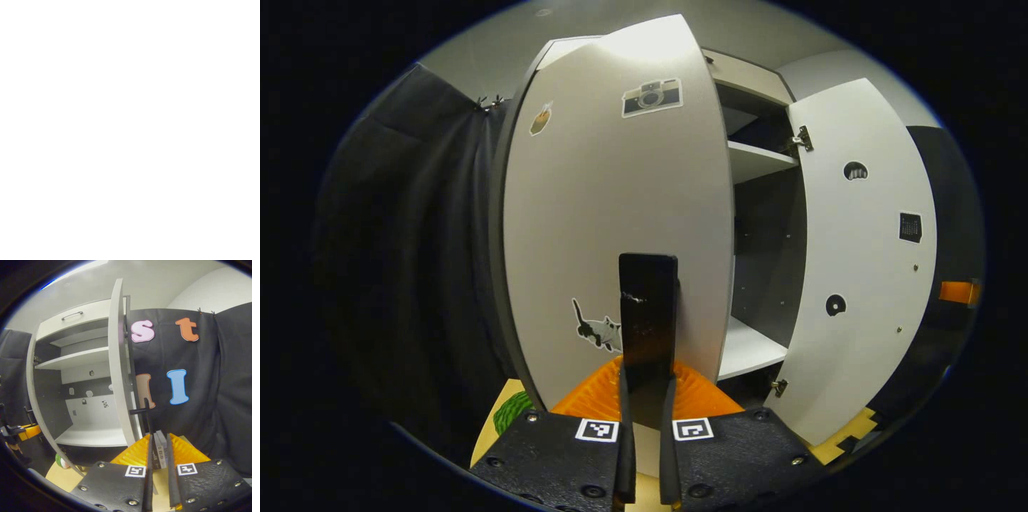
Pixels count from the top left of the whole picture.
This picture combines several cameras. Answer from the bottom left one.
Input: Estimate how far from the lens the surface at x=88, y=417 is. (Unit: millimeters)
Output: 750
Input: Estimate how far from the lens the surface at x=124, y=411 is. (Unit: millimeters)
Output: 158
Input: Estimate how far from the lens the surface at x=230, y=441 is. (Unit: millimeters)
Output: 582
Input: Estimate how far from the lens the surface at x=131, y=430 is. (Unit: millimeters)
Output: 158
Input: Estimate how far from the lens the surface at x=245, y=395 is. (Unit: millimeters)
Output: 463
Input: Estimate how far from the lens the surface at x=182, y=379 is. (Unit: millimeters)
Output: 808
